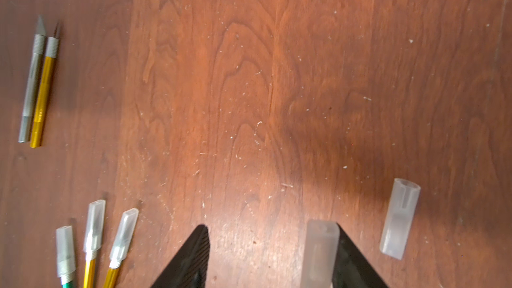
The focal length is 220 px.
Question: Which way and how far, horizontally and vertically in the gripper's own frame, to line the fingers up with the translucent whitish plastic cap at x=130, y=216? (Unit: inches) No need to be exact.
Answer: 5 inches left, 3 inches down

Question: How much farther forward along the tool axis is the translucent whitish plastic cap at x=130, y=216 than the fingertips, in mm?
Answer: approx. 66 millimeters

